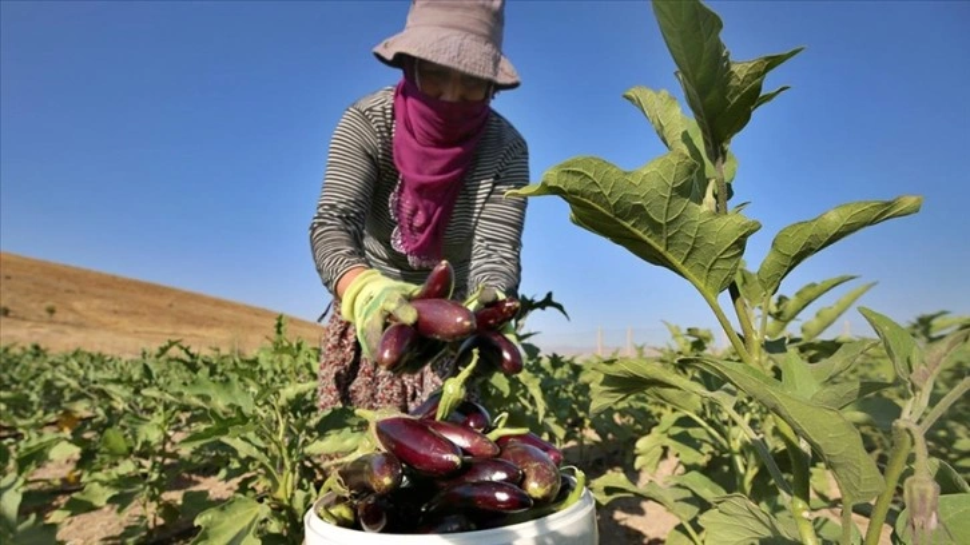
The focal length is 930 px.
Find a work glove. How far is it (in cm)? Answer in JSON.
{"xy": [376, 307], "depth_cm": 154.5}
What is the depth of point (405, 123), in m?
2.108
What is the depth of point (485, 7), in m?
2.078
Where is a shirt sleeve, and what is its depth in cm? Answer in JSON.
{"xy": [345, 198], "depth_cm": 199.5}
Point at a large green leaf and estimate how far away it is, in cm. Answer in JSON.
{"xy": [651, 215], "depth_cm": 90.1}
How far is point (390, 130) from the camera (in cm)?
212.7
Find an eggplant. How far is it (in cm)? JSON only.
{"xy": [480, 498], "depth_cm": 102.9}
